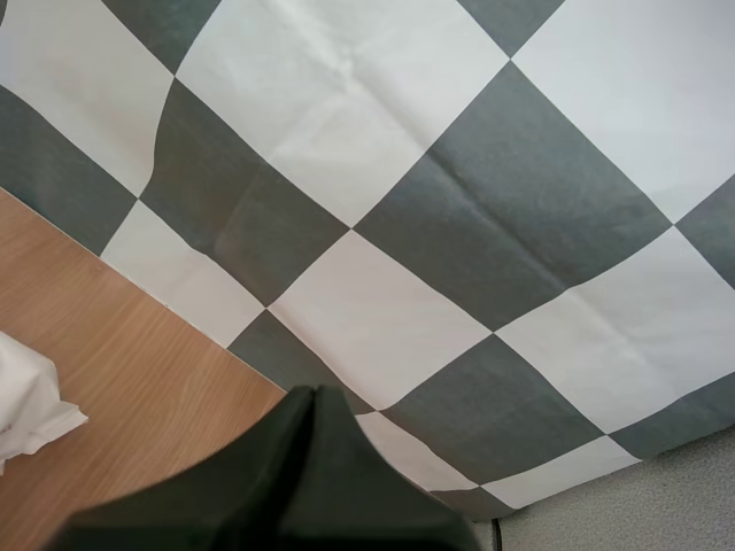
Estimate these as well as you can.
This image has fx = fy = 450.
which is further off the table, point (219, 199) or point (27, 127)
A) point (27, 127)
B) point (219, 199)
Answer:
B
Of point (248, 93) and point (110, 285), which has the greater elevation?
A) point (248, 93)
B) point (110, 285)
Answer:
A
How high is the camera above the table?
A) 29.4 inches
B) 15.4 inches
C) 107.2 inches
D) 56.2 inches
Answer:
B
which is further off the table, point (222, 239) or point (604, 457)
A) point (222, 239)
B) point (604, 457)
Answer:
B
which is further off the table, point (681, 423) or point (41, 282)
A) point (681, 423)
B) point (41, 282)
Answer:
A
